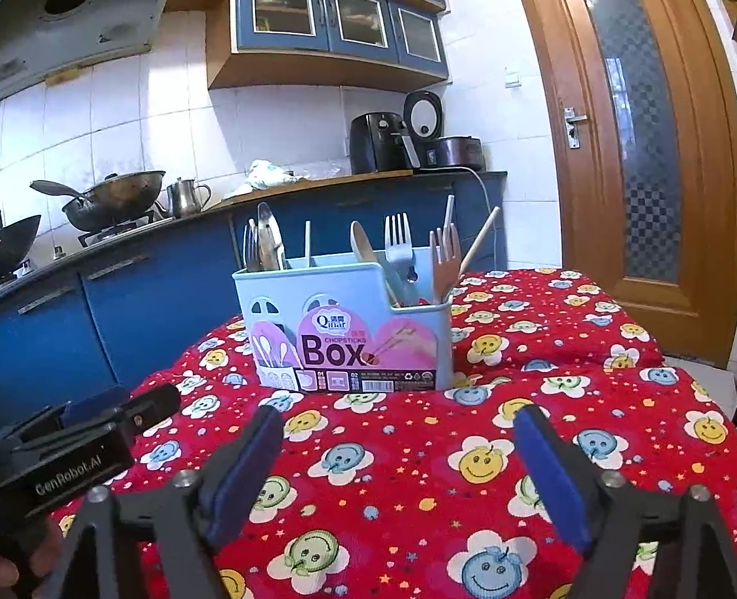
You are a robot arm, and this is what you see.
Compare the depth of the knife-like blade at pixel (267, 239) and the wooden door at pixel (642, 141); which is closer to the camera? knife-like blade
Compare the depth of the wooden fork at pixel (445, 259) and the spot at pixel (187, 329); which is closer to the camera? wooden fork at pixel (445, 259)
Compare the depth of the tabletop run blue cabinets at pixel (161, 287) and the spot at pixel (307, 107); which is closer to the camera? tabletop run blue cabinets at pixel (161, 287)
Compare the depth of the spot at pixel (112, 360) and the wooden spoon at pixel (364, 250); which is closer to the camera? wooden spoon at pixel (364, 250)
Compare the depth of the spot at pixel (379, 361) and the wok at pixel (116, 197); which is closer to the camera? spot at pixel (379, 361)
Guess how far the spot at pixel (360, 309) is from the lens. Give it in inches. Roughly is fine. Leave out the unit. 10
